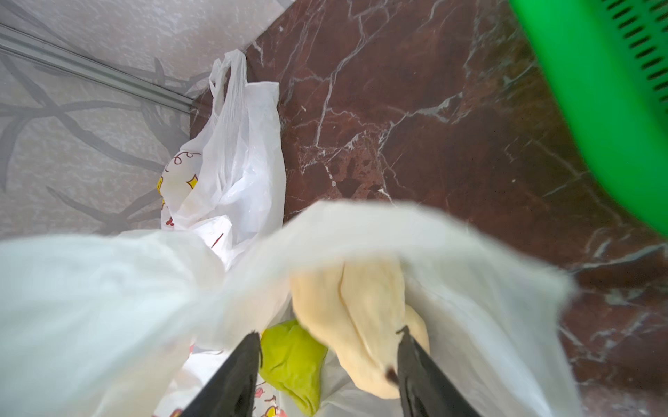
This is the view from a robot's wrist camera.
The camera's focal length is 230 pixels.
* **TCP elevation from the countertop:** 5.3 inches.
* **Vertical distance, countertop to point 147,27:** 4.6 inches.
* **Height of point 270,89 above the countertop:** 1.0 inches.
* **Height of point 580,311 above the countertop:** 0.0 inches.
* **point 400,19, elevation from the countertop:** 0.0 inches.
